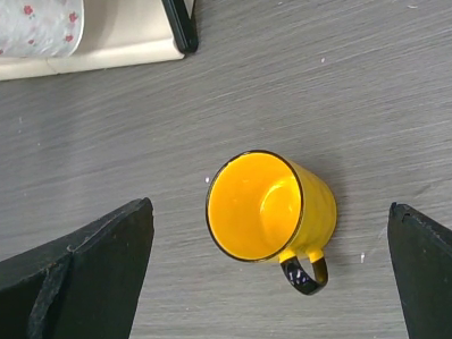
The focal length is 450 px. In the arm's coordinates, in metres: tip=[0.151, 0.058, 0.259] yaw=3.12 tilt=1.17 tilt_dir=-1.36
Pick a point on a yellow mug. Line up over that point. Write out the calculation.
Yellow mug: pixel (269, 209)
Going straight down, the gripper lands at: (419, 249)
Offset right in the image ≈ -0.131 m
Offset up in the image ≈ 0.039 m
Image right, in the arm's axes = (cos(yaw), sin(yaw)) = (cos(3.12), sin(3.12)) = (-1.000, 0.022)
Image up, in the arm's axes = (-sin(yaw), cos(yaw)) = (-0.022, -1.000)
Move = offset right * image right + offset up * image up = -0.131 * (-1.000, 0.022) + 0.039 * (-0.022, -1.000) = (0.130, -0.042) m
New position = tip + move = (0.151, 0.058) + (0.130, -0.042) = (0.281, 0.016) m
Length of the move = sqrt(0.130^2 + (-0.042)^2) = 0.137 m
Already lined up (within 0.02 m)? 0.137 >= 0.02, so no
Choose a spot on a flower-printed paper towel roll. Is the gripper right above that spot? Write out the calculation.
Flower-printed paper towel roll: pixel (22, 7)
Going straight down, the gripper lands at: (419, 249)
Offset right in the image ≈ -0.358 m
Offset up in the image ≈ 0.249 m
Image right, in the arm's axes = (cos(yaw), sin(yaw)) = (cos(3.12), sin(3.12)) = (-1.000, 0.022)
Image up, in the arm's axes = (-sin(yaw), cos(yaw)) = (-0.022, -1.000)
Move = offset right * image right + offset up * image up = -0.358 * (-1.000, 0.022) + 0.249 * (-0.022, -1.000) = (0.353, -0.257) m
New position = tip + move = (0.151, 0.058) + (0.353, -0.257) = (0.504, -0.199) m
Length of the move = sqrt(0.353^2 + (-0.257)^2) = 0.437 m
Lined up (within 0.02 m)? 0.437 >= 0.02, so no
